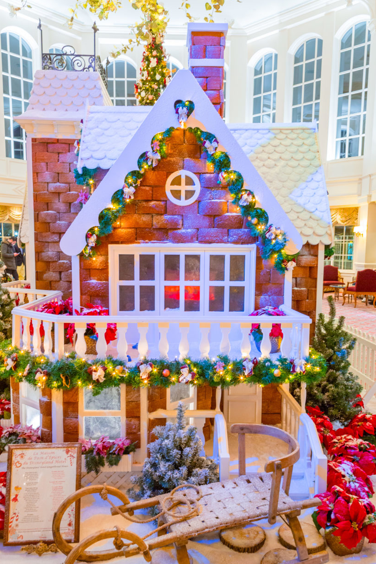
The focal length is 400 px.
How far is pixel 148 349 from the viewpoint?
14.0 ft

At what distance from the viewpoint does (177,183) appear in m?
4.65

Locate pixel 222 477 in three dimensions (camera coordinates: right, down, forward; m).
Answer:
(0.28, 1.64, 3.31)

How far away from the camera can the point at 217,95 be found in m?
5.07

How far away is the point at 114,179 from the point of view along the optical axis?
172 inches

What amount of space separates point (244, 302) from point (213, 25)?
3.28m

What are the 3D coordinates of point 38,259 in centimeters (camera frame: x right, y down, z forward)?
(-246, -36, 663)

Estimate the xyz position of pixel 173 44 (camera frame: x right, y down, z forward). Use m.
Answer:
(-0.61, -9.78, 17.02)

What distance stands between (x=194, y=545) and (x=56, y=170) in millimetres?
5658

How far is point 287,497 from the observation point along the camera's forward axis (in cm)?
288

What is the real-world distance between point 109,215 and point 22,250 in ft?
42.7

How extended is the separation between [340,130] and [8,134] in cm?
1279

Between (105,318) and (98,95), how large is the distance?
4.71 metres

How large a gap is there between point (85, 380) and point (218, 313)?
1.85 m

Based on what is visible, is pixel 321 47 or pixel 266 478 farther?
pixel 321 47

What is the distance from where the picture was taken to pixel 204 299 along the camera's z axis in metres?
4.84

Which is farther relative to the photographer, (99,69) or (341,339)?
(99,69)

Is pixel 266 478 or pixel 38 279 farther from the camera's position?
pixel 38 279

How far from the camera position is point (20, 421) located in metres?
4.28

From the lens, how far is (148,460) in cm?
328

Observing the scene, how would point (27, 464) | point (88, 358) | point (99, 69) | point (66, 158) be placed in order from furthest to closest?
1. point (99, 69)
2. point (66, 158)
3. point (88, 358)
4. point (27, 464)

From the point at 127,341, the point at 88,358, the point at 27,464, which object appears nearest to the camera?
the point at 27,464

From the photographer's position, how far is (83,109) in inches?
262
